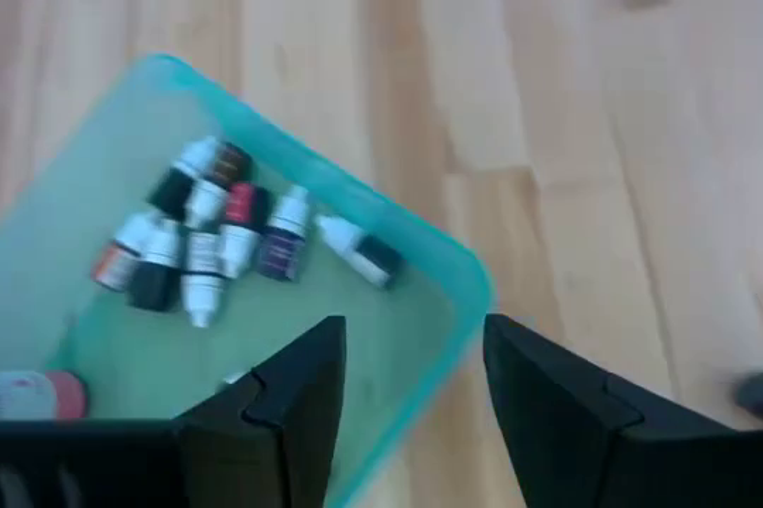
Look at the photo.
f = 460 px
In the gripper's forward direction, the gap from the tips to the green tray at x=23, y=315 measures 11.8cm.
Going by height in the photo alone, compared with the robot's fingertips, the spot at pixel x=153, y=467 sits lower.
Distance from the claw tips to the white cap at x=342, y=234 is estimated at 12.0cm.
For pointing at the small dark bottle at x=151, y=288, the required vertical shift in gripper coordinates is down.
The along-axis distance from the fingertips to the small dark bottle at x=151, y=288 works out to 11.1cm.
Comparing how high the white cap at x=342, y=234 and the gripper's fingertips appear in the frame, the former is higher.
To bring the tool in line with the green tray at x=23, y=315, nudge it left.
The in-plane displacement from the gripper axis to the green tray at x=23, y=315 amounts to 19.7cm to the left and 5.5cm down.
